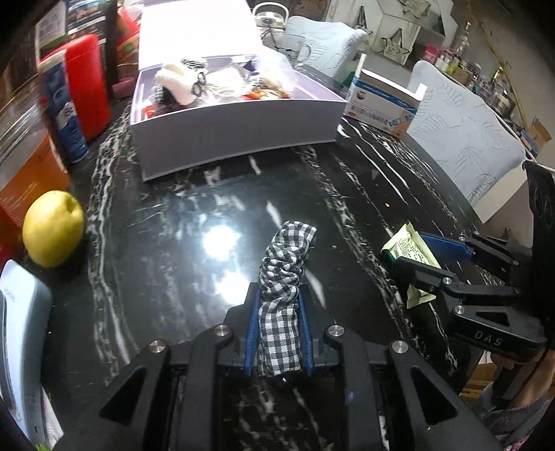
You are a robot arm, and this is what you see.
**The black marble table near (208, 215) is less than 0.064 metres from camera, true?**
Nope.

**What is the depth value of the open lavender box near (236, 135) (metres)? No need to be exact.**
0.18 metres.

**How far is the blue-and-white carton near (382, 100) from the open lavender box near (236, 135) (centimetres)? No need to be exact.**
26 centimetres.

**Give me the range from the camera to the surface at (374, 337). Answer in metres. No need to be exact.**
0.12 metres.

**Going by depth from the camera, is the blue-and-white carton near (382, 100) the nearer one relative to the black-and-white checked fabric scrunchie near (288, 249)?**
Nope.

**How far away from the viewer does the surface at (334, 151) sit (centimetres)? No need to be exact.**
23 centimetres.

